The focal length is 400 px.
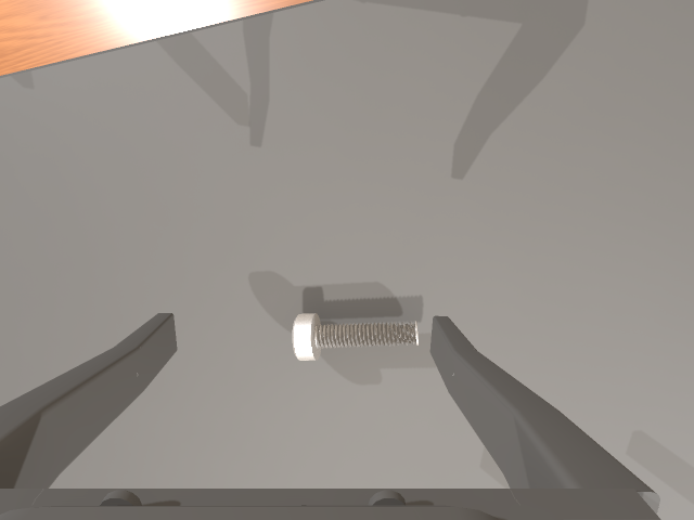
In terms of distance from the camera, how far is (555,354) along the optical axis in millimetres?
194

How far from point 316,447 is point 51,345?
0.545 feet

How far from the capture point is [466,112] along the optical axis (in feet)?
0.580

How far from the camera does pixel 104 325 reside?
227 millimetres

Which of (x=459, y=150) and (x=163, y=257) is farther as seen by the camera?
(x=163, y=257)

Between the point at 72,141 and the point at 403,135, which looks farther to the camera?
the point at 72,141

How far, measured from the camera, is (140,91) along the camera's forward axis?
0.196 m

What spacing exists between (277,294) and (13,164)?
158mm

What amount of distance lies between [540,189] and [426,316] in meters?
0.079

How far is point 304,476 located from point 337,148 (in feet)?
0.597

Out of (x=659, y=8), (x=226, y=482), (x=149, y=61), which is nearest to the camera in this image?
(x=659, y=8)

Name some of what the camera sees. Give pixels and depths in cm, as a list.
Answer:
- bolt (345, 335): 19.1 cm

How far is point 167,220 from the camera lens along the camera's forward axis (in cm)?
20.8

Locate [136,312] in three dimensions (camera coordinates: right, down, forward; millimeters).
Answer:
(-117, 29, 222)

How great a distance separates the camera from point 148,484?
24.6 centimetres

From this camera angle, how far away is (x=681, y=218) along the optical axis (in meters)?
0.174

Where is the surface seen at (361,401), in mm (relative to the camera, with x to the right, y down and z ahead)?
(8, 76, 214)

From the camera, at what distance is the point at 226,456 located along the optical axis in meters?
0.233
